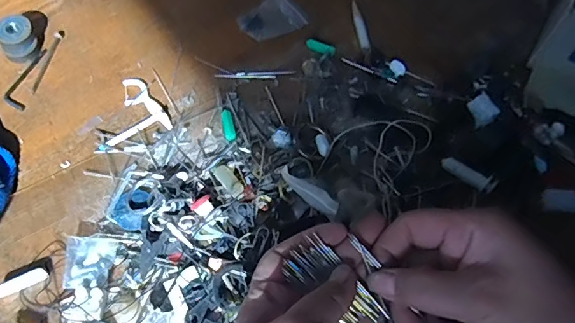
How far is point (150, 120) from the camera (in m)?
0.35
